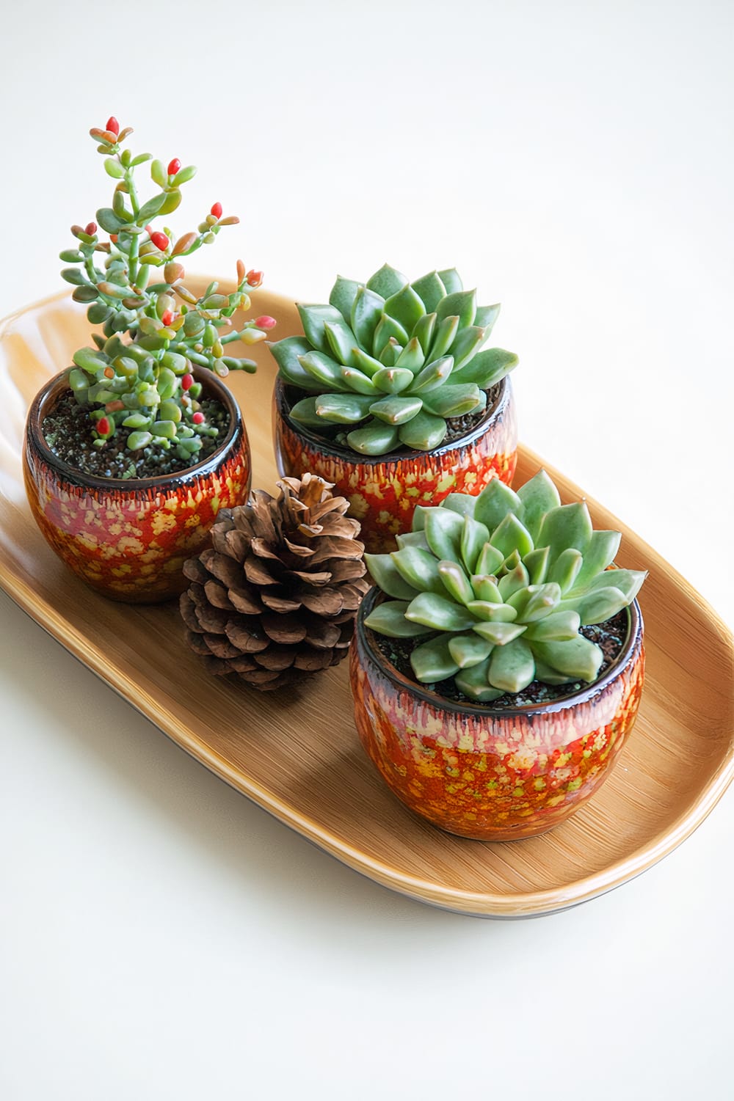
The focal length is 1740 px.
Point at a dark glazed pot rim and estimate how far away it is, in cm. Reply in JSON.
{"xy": [487, 709], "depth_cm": 48.2}
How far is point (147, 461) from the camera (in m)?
0.56
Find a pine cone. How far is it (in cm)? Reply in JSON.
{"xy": [278, 586], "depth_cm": 54.6}
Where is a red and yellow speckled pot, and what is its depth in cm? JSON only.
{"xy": [492, 745], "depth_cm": 48.5}
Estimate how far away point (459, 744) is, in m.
0.49
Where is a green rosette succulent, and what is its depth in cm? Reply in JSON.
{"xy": [501, 589], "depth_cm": 48.9}
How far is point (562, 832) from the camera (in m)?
0.53
